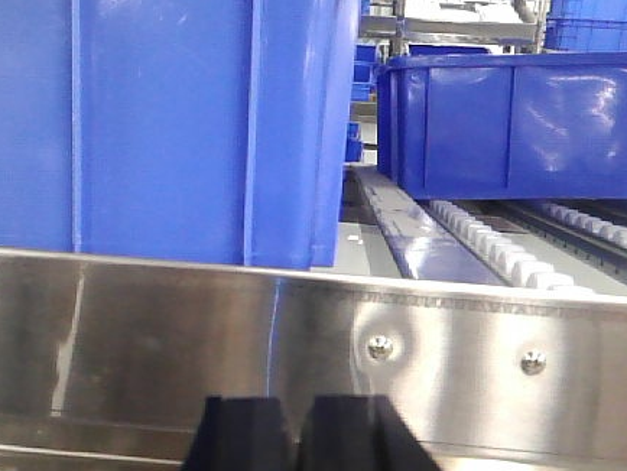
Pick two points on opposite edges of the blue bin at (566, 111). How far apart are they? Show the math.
Real size ≈ 17.3 cm
Edges: (566, 54), (566, 197)
Size in the image = 197 − 54 = 143 px
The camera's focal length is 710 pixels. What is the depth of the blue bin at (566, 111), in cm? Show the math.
Distance from the camera = focal length × real size / size in the image = 710 × 17.3 / 143 = 85.9 cm
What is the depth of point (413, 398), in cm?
28.0
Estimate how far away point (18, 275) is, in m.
0.280
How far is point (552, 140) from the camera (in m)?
0.881
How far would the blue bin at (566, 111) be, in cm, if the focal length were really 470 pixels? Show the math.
Distance from the camera = focal length × real size / size in the image = 470 × 17.3 / 143 = 56.9 cm
